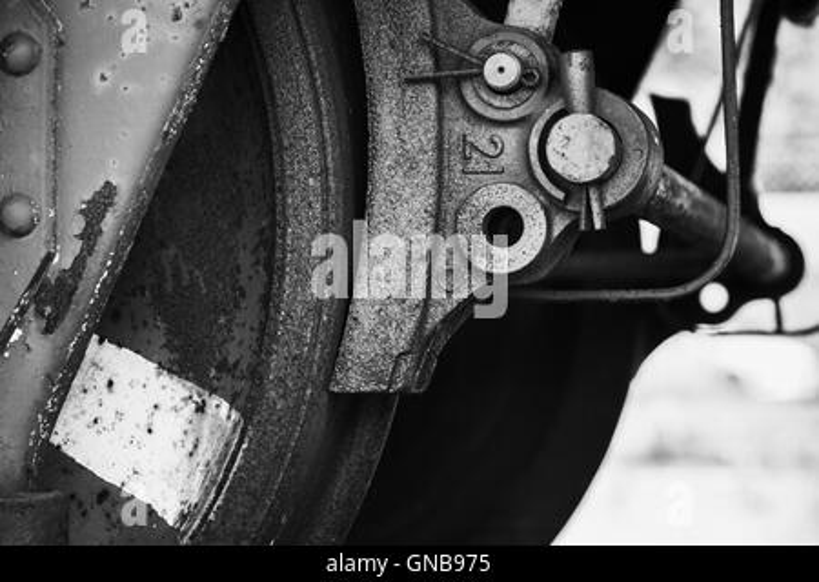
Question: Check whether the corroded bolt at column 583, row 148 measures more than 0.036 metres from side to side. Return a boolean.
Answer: true

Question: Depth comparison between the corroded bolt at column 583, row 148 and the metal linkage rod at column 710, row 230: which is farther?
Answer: the metal linkage rod

